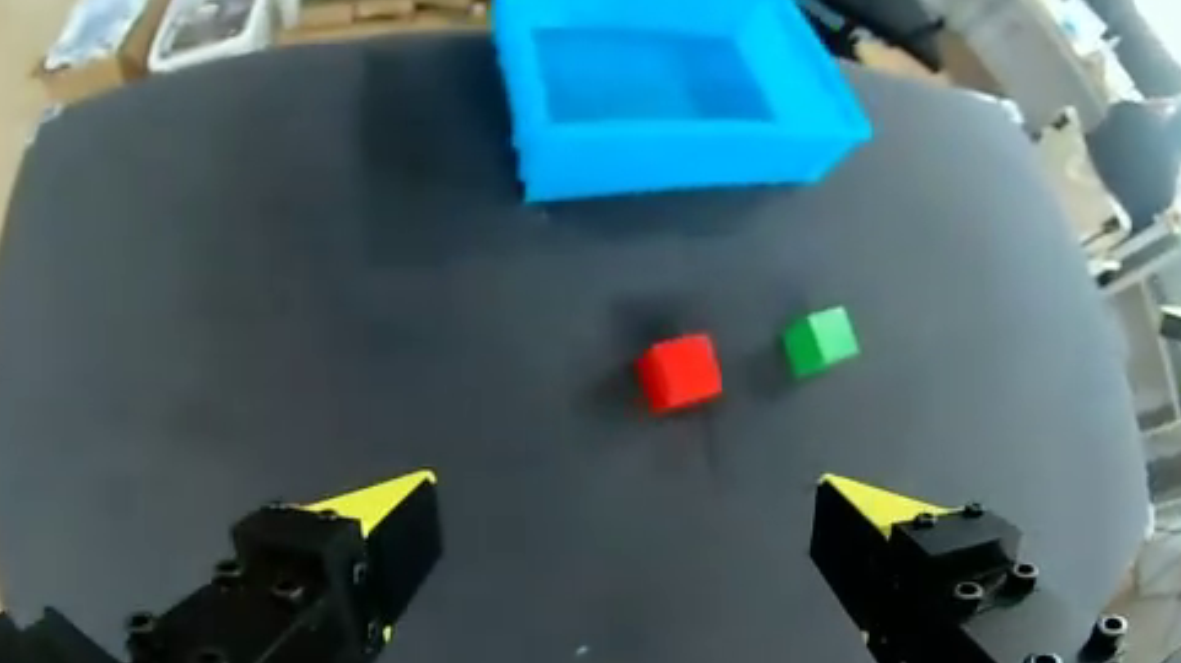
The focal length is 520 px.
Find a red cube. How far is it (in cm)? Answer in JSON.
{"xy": [678, 372], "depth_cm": 25.0}
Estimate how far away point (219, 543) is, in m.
0.17
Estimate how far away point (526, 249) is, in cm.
28.3
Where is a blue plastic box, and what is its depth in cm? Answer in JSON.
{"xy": [656, 72], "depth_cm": 36.4}
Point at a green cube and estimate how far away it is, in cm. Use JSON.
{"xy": [818, 340], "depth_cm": 28.3}
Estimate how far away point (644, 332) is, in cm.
28.5
